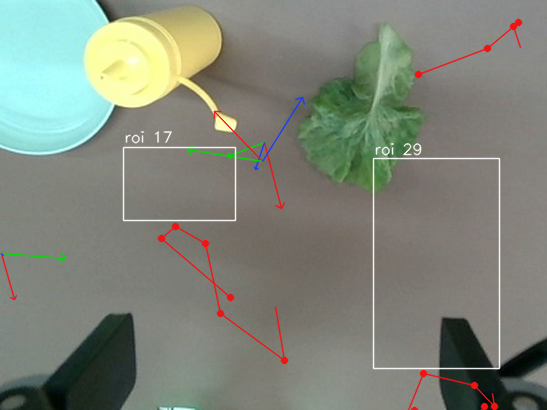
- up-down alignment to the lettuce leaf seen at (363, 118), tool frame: up by 0.04 metres
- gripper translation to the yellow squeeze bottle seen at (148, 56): left by 0.11 metres, up by 0.09 metres, forward by 0.21 metres
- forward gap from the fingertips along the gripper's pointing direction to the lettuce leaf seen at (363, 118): 0.36 metres
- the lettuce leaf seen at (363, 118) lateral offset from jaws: right by 0.05 metres
